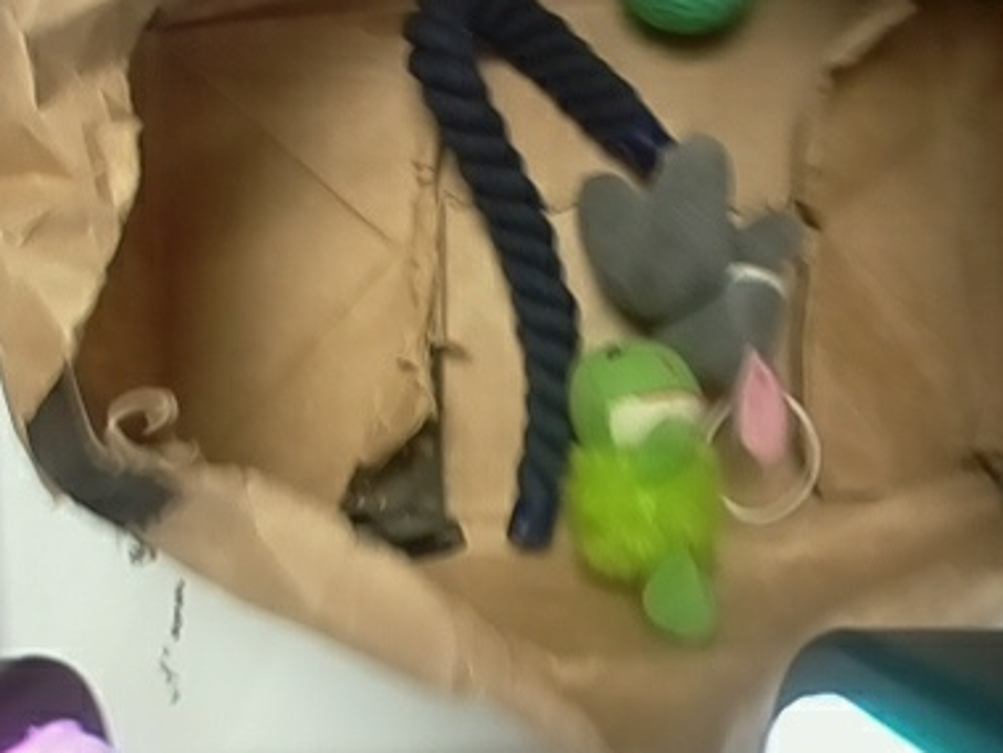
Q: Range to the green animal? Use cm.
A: 20.6 cm
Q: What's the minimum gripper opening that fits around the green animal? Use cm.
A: 3.6 cm
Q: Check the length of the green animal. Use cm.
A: 6.6 cm
